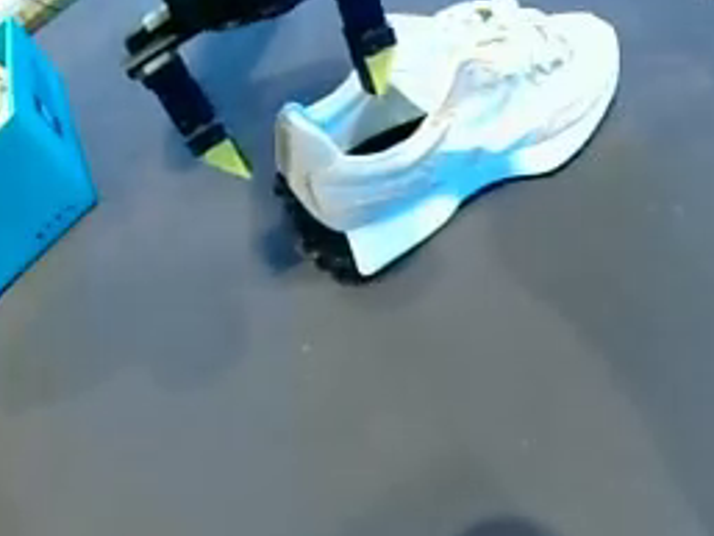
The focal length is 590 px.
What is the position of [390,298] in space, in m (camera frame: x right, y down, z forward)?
(0.022, 0.020, 0.392)

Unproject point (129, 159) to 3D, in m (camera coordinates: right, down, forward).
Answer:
(-0.236, -0.122, 0.574)

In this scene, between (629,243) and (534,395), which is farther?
(629,243)

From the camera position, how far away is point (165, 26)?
25.8cm

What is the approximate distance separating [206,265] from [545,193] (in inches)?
10.26

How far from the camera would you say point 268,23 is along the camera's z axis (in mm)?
645

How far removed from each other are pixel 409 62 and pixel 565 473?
0.296 m

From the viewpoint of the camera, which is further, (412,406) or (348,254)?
(348,254)

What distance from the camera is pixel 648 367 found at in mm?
318

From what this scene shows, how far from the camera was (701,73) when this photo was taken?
0.443 m

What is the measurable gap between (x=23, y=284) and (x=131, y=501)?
0.286m

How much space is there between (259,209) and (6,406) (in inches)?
11.24

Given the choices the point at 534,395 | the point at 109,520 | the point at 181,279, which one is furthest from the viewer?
the point at 181,279

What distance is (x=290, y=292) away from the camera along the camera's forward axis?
417 mm

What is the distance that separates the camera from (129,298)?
467 millimetres

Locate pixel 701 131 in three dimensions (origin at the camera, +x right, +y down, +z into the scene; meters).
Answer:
(0.263, -0.124, 0.405)

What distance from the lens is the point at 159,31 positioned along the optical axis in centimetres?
26.0

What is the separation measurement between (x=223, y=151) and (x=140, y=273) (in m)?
0.202

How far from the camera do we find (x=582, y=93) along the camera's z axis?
0.394 m

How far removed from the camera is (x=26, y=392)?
1.492 feet

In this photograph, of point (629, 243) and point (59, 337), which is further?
point (59, 337)

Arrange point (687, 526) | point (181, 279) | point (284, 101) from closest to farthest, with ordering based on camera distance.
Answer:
1. point (687, 526)
2. point (181, 279)
3. point (284, 101)

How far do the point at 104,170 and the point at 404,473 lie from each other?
454 millimetres
